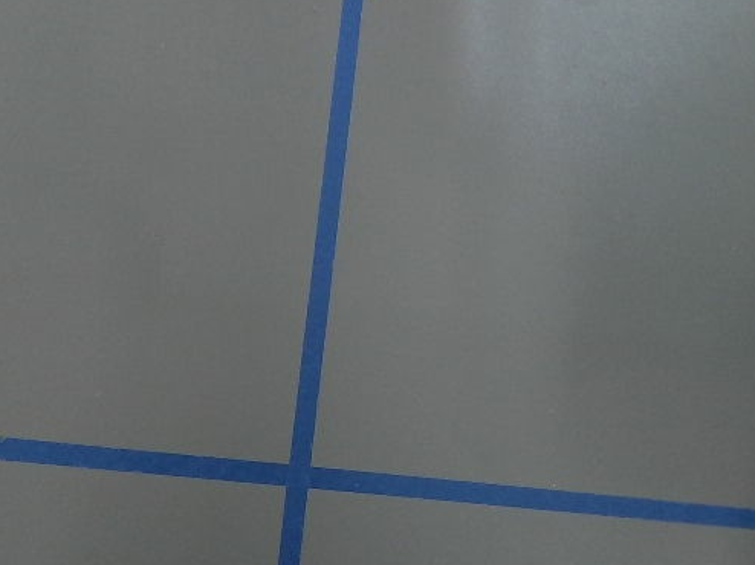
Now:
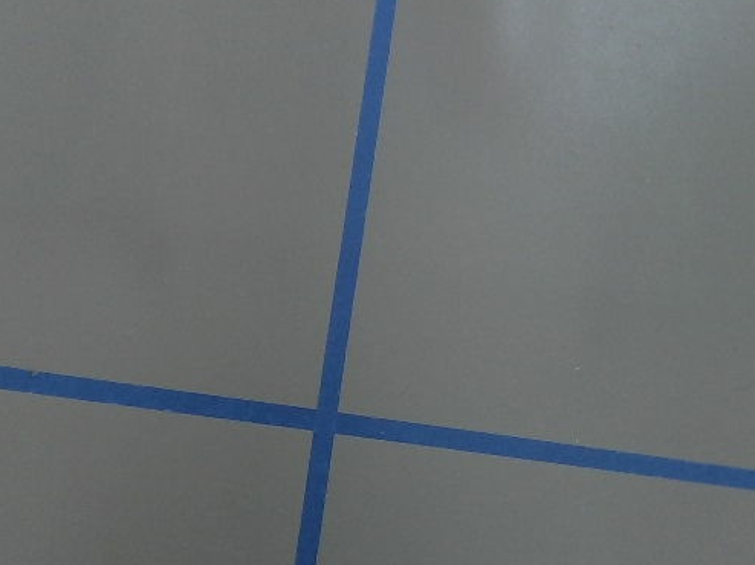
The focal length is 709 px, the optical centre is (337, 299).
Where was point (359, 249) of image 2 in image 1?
[328, 300]
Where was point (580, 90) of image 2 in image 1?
[545, 131]
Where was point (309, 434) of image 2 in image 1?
[282, 490]
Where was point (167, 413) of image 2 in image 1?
[138, 474]
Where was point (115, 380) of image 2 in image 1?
[84, 444]
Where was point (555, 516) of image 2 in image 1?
[534, 563]
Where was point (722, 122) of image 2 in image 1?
[690, 157]
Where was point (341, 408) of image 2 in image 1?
[314, 462]
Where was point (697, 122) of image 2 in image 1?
[665, 158]
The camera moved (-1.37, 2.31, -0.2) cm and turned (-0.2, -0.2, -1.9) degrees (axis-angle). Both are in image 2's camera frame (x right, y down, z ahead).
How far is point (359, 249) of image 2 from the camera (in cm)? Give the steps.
In image 1: (328, 300)
Lens distortion: small
Without the rotation = (328, 300) rotated by (0.2, 0.2, 1.9) degrees = (330, 297)
Parallax in y = 297 − 249 = 48 px
Pixels from centre = 297 − 299 = -2 px
Depth = (focal length × move down − pixels from centre × move ahead) / parallax = (709 × 2.31 − (-2) × (-0.2)) / 48 = (1637.79 − 0.4) / 48 = 1637.39 / 48 = 34.1 cm
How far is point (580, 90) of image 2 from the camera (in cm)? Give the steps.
In image 1: (545, 131)
Lens distortion: small
Without the rotation = (545, 131) rotated by (0.2, 0.2, 1.9) degrees = (553, 135)
Parallax in y = 135 − 90 = 45 px
Pixels from centre = 135 − 299 = -164 px
Depth = (focal length × move down − pixels from centre × move ahead) / parallax = (709 × 2.31 − (-164) × (-0.2)) / 45 = (1637.79 − 32.8) / 45 = 1604.99 / 45 = 35.7 cm
